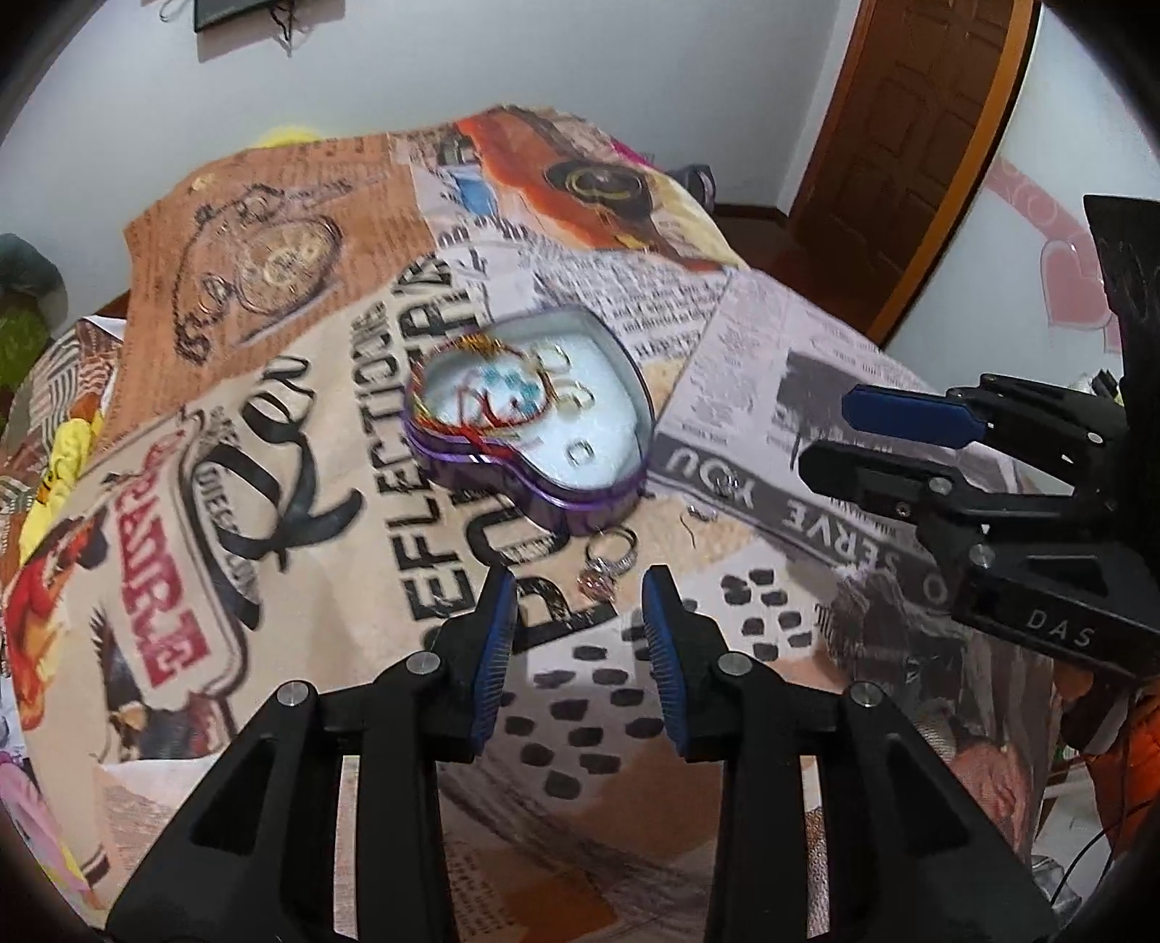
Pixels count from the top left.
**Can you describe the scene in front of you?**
I see a surface covered with a cloth printed with newspaper-style text and pictures, and an open heart-shaped container holding jewellery sits on it. A few more small pieces of jewellery lie on the cloth nearby, close to my gripper's jaws. Another black gripper reaches in from the right, and there are pale walls and a brown door behind.

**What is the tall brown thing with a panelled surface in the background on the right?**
It is a wooden door.

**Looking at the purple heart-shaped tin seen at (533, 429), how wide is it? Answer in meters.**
Approx. 0.097 m

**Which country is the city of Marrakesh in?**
Marrakesh is in Morocco.

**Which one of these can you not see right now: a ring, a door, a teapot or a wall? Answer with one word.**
Teapot

